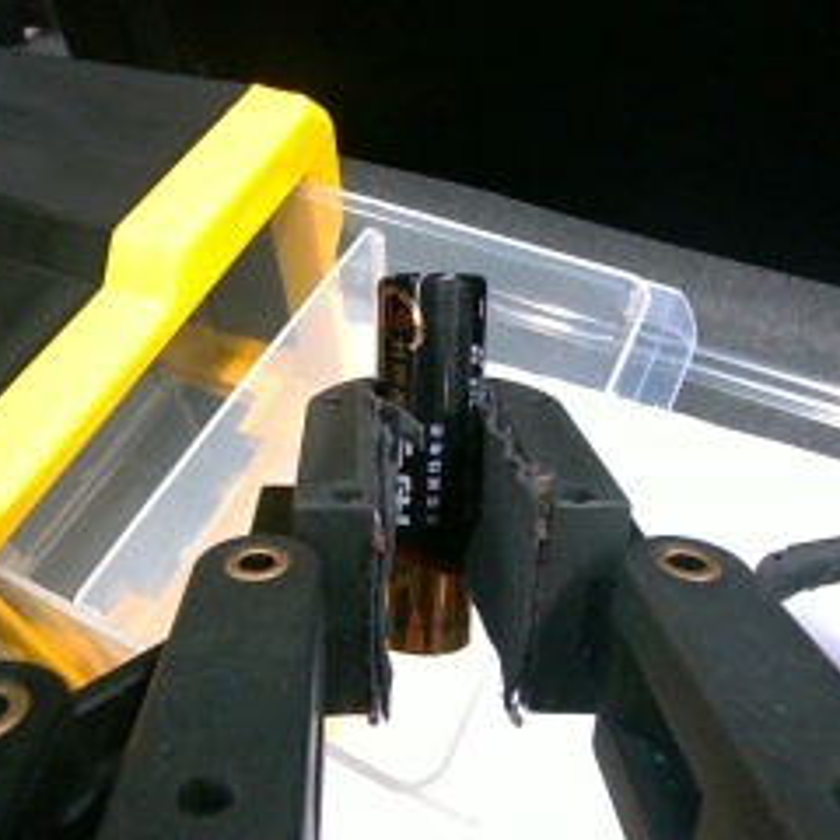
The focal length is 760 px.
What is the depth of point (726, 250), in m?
1.27
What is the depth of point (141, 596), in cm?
14.8
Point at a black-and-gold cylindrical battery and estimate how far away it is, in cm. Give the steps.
Position in the image: (432, 306)
Endpoints: (432, 274), (432, 652)
Size in the image = 652 − 274 = 378 px
Actual size ≈ 4.6 cm
Distance from the camera = focal length × actual size ÷ size in the image = 760 × 4.6 ÷ 378 = 9.2 cm
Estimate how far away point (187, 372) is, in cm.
27.3
